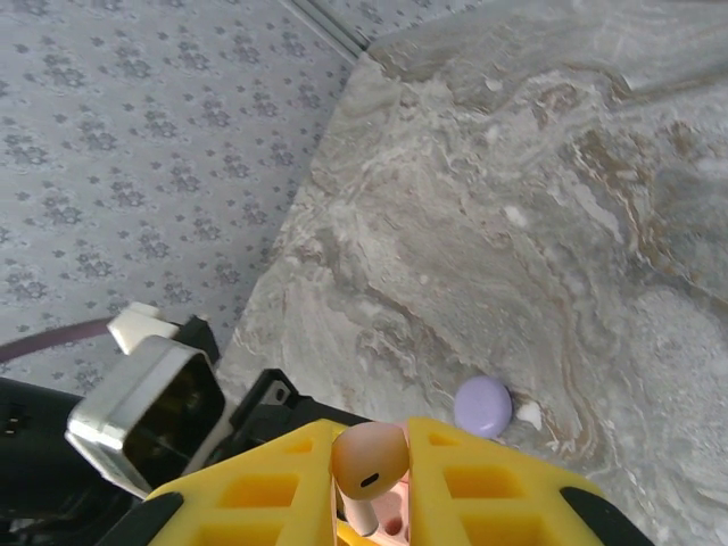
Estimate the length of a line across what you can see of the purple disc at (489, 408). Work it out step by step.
Actual size ≈ 4.5 cm
Endpoints: (458, 393), (510, 419)
Size in the image = √((510 − 458)² + (419 − 393)²) = 58 px
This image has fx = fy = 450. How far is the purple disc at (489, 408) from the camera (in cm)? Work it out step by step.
Depth = focal length × actual size ÷ size in the image = 450 × 4.5 ÷ 58 = 34.9 cm
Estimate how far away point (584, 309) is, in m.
0.34
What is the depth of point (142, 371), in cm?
14.0
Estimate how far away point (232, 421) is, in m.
0.19
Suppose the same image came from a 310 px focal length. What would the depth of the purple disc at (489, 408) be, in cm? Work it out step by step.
Depth = focal length × actual size ÷ size in the image = 310 × 4.5 ÷ 58 = 24.1 cm
